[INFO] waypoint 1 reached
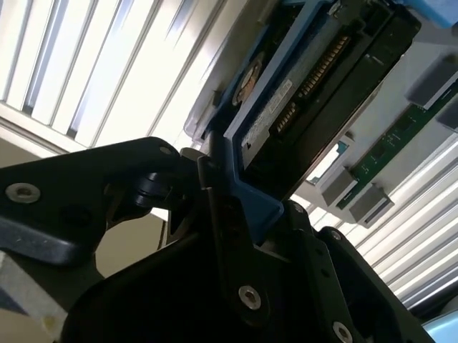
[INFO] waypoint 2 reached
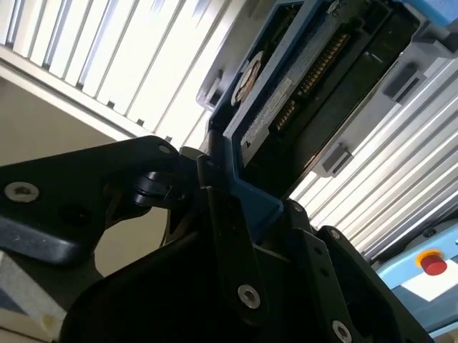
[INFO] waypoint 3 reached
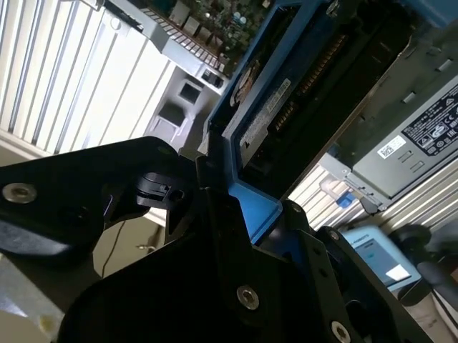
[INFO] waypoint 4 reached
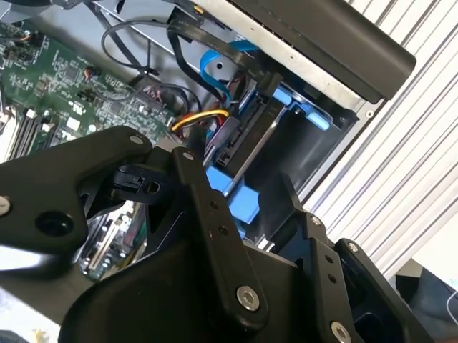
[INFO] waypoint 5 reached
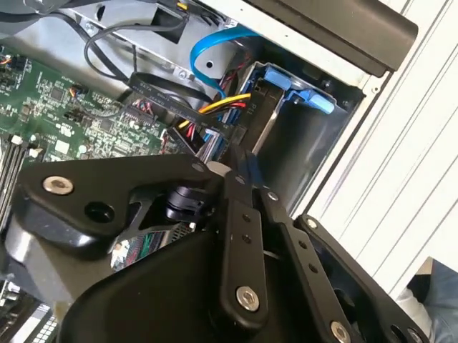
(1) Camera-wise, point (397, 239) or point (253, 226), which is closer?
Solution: Point (253, 226)
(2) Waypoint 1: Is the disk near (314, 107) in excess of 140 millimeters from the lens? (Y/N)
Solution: N
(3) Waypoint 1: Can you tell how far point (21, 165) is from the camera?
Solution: Roughly 73 millimeters
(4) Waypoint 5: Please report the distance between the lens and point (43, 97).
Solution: Roughly 303 millimeters
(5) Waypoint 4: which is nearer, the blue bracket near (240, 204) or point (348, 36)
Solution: Point (348, 36)
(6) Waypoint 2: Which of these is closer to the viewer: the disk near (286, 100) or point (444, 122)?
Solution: The disk near (286, 100)
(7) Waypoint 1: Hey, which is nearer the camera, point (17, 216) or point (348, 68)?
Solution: Point (17, 216)
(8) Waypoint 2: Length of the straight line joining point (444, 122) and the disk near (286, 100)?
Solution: Roughly 336 millimeters
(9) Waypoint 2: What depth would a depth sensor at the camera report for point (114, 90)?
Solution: Roughly 336 millimeters
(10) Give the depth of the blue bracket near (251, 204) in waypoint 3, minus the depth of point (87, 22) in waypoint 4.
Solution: -189 millimeters
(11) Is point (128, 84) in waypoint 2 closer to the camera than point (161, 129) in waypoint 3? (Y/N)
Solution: Y
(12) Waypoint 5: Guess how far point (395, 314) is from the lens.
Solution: Roughly 82 millimeters
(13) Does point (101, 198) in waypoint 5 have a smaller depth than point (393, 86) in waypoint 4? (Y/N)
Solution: Y
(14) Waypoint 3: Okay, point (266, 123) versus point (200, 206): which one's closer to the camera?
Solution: Point (200, 206)
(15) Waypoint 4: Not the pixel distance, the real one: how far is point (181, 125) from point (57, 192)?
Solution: Roughly 124 millimeters
